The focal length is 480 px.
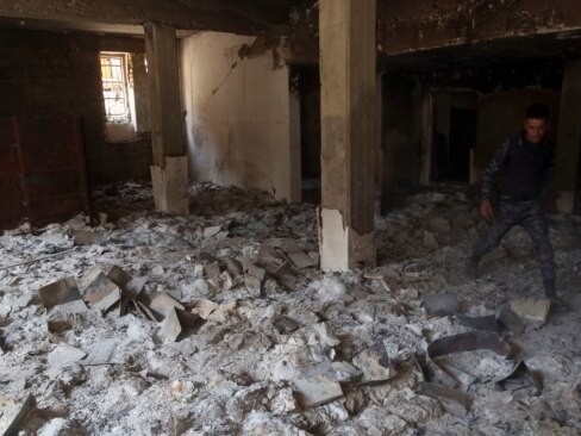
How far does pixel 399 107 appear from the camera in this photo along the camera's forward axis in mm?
9315

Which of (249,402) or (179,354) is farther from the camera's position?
(179,354)

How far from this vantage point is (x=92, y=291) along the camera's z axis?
429 cm

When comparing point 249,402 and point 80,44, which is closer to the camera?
point 249,402

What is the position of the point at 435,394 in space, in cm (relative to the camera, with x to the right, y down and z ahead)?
(88, 107, 294)

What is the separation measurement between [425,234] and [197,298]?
3.01 meters

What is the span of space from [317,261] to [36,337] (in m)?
2.74

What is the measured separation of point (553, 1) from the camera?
4747 mm

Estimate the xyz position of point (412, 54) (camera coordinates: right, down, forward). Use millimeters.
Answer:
(1643, -2204, 6511)

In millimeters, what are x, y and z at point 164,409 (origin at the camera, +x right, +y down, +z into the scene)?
(-738, 1123, 2846)

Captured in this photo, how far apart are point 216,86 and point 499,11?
6.43 meters

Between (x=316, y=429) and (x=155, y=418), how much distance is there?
3.00 feet

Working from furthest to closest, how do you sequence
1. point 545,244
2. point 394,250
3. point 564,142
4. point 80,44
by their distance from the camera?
1. point 80,44
2. point 564,142
3. point 394,250
4. point 545,244

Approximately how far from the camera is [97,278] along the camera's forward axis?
4.35 m

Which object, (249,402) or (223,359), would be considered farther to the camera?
(223,359)

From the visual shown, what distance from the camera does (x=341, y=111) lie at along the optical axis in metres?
4.56

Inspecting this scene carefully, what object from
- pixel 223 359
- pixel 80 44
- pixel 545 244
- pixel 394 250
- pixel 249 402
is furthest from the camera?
pixel 80 44

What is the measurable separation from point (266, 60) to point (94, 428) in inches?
285

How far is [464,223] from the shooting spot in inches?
262

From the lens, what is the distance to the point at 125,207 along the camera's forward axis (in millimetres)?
8687

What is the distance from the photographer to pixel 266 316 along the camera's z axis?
13.1ft

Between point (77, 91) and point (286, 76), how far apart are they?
5.17m

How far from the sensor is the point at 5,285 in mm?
4847
